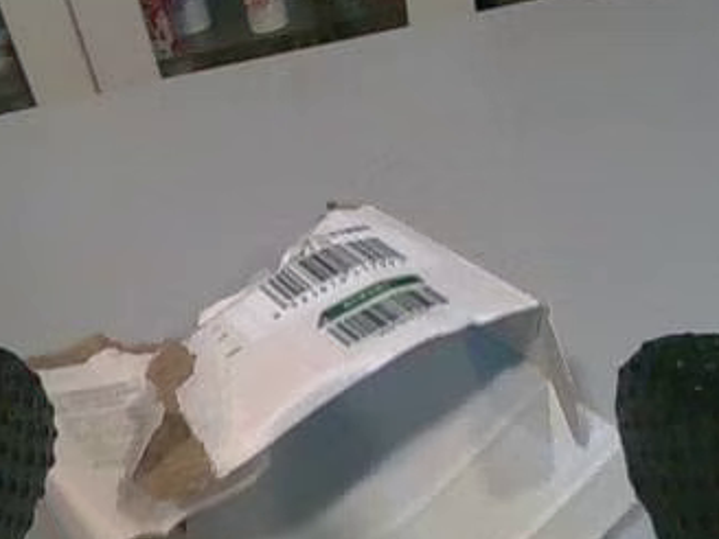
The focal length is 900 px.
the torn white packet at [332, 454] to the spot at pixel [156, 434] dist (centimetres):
3.5
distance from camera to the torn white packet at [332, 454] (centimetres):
17.2
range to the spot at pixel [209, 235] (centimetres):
27.5
